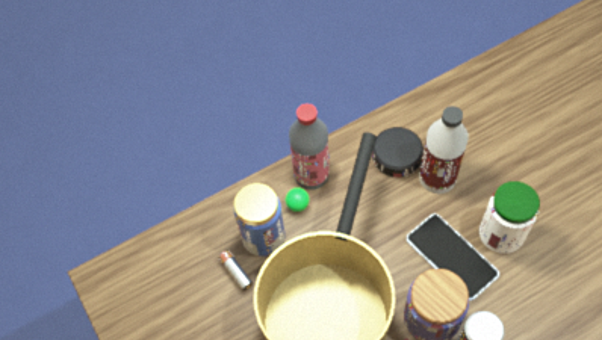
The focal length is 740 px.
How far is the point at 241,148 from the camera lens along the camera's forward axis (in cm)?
204.6

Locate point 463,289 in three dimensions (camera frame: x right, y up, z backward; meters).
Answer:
(0.232, -0.171, -1.057)

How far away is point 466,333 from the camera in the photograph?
3.278 ft

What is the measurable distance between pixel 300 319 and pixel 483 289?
290mm

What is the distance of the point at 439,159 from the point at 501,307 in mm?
250

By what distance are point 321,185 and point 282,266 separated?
0.607 feet

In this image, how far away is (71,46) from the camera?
7.392 feet

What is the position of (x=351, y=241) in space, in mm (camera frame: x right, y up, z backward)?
(75, -106, -1098)

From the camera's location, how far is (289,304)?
116.4 cm

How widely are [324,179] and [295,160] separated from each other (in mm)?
77

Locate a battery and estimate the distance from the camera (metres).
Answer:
(235, 269), 1.179 metres

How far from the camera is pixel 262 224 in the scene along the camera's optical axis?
1109 millimetres

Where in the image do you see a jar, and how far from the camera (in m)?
[508,216], 1.090 m

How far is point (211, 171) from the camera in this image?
2.015 m

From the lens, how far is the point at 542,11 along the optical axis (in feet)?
7.303

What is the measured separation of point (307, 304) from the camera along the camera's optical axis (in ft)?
3.814
